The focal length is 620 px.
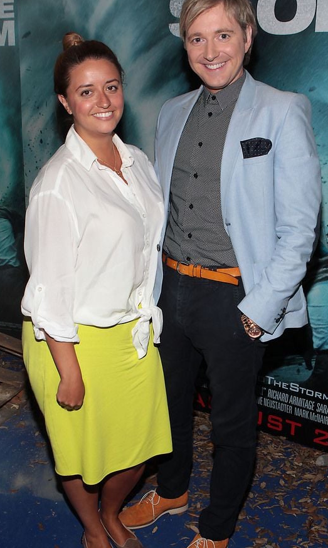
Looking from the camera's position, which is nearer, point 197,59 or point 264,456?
point 197,59

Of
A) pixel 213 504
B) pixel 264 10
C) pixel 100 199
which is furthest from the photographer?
pixel 264 10

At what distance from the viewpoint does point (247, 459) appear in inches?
107

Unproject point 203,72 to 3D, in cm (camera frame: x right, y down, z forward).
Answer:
(15, -78, 242)

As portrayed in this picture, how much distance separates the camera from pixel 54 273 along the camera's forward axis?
220 centimetres

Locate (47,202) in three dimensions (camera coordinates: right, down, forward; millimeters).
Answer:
(-408, -251, 2172)

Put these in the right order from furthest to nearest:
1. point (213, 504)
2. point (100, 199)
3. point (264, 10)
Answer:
1. point (264, 10)
2. point (213, 504)
3. point (100, 199)

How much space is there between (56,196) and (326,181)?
1.82m

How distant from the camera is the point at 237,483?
2.72 meters

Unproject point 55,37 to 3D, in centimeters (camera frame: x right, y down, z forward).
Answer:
(-73, -159, 420)

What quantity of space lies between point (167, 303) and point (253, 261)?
462mm

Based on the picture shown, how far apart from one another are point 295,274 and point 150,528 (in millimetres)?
1620

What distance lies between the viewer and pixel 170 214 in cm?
268

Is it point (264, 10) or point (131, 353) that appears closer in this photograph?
point (131, 353)

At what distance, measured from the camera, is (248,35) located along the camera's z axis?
2.39 meters

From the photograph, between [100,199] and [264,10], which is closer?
[100,199]

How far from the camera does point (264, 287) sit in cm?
235

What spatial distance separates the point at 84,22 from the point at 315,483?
319cm

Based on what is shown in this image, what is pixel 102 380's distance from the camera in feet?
8.10

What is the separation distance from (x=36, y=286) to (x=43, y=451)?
73.9 inches

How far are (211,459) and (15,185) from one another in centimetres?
263

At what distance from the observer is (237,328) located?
2.49 m

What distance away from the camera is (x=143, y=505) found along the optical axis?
3.18 meters
